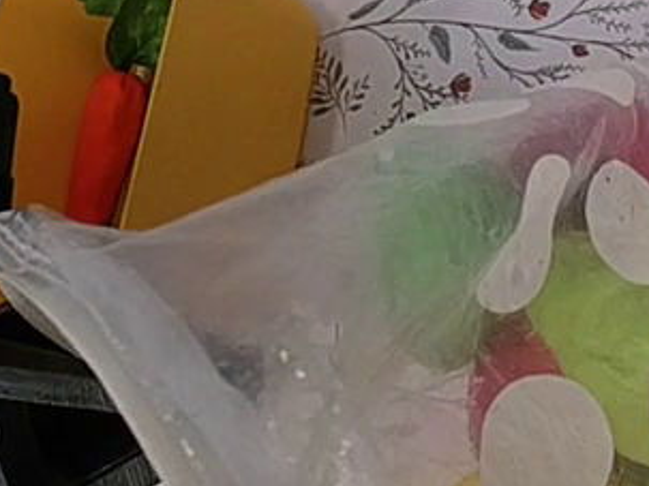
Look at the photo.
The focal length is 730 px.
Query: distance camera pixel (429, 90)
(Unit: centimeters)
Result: 35.1 cm.
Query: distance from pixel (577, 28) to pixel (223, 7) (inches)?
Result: 6.4 in.
